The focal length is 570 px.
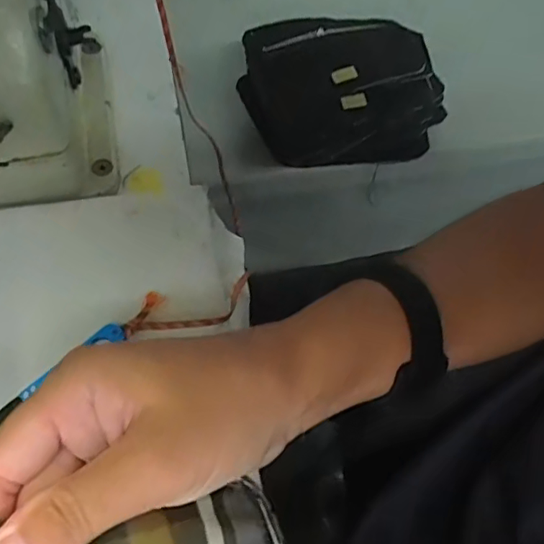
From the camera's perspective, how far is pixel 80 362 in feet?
0.68

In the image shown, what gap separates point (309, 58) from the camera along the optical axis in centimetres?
65.0

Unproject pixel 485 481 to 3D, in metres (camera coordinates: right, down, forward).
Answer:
(0.164, 0.161, 0.436)

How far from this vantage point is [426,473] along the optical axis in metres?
0.45

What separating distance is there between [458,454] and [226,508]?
0.29 metres

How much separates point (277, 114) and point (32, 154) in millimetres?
346

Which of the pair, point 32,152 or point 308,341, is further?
point 32,152

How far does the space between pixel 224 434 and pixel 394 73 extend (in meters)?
0.56

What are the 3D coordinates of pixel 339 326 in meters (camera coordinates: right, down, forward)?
(0.031, 0.025, 0.258)

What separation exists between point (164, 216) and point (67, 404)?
8.19 inches

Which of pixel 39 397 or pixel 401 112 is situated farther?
pixel 401 112

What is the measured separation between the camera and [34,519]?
0.606 ft

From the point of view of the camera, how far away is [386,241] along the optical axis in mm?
947

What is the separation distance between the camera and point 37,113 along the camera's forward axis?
13.25 inches

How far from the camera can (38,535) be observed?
18.3 centimetres

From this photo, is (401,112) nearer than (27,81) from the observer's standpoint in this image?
No

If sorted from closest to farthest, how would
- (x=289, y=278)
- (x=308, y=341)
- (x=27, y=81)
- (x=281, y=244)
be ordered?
(x=308, y=341) → (x=27, y=81) → (x=281, y=244) → (x=289, y=278)

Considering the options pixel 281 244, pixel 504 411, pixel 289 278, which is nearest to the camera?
pixel 504 411

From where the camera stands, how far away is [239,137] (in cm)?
66.1

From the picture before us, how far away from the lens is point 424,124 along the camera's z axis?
69.8cm

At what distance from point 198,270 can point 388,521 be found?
253 mm

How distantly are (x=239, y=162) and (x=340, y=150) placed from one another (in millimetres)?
120

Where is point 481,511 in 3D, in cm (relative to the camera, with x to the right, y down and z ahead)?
(16.0, 18.3, 43.5)
